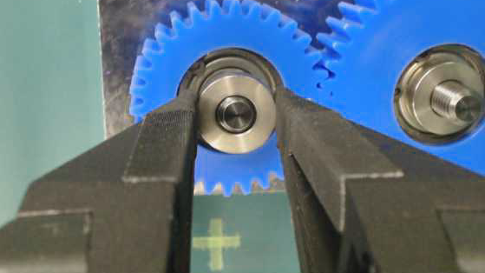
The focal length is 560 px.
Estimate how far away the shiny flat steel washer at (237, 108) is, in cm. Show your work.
True size ≈ 2.3 cm
Edge pixels: (237, 74), (237, 153)
Apparent size = 153 - 74 = 79 px
Distance from the camera = focal length · true size / apparent size = 560 · 2.3 / 79 = 16.3 cm
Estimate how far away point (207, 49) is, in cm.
17.3
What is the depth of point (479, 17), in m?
0.177
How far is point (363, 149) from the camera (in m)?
0.105
